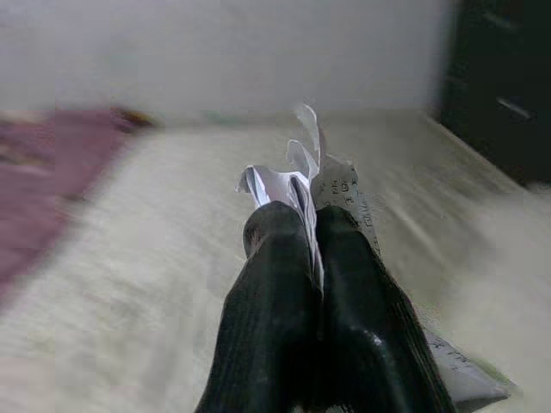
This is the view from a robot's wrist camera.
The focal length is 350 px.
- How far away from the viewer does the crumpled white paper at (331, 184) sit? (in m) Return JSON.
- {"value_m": 0.114}
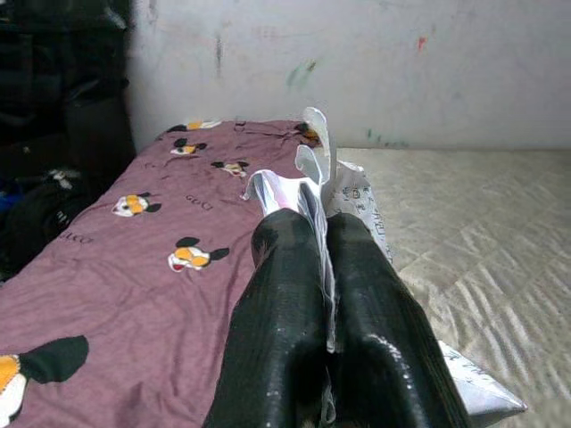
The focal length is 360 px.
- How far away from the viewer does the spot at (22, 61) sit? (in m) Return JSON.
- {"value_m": 0.986}
